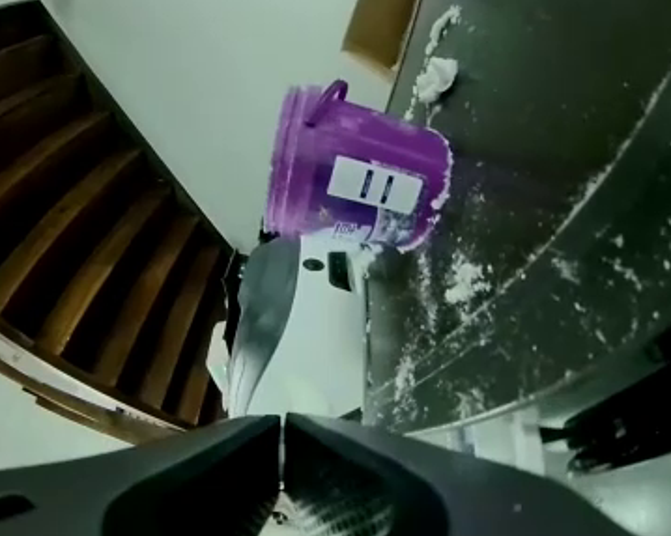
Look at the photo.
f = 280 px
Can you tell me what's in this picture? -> A purple tub with a handle lies beside a white and grey device on a dark surface dusted with white powder, with a staircase off to the left and gripper jaws at the bottom.
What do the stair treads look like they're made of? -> wood
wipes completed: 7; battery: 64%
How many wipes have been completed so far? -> So far, 7 wipes have been completed.
Farther one, pixel (305,159) or pixel (451,378)? -> pixel (305,159)
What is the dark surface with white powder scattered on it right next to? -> a purple tub
